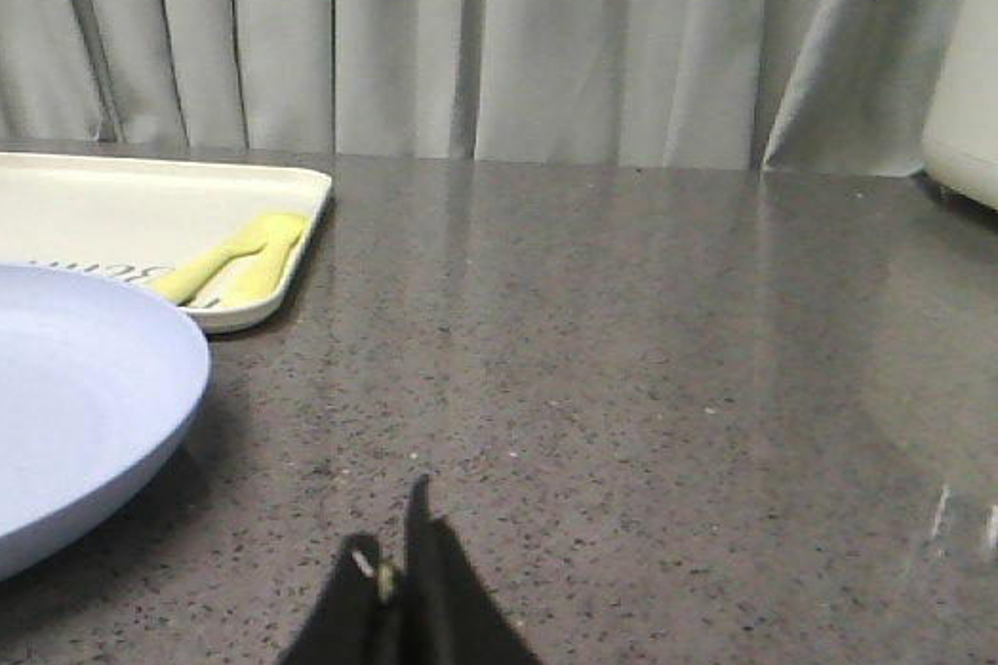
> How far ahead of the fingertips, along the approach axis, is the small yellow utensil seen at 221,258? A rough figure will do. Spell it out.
fifteen inches
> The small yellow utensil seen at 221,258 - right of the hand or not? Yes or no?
no
